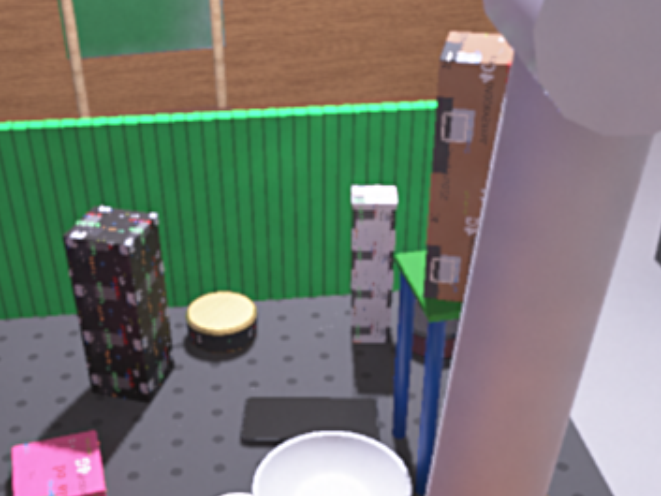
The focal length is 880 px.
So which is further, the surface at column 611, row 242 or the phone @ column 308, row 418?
the phone @ column 308, row 418
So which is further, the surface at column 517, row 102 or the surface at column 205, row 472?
the surface at column 205, row 472
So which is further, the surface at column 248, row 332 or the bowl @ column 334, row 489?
the surface at column 248, row 332
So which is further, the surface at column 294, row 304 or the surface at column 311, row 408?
the surface at column 294, row 304
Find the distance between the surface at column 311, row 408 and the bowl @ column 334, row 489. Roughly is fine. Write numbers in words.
one hundred sixteen millimetres
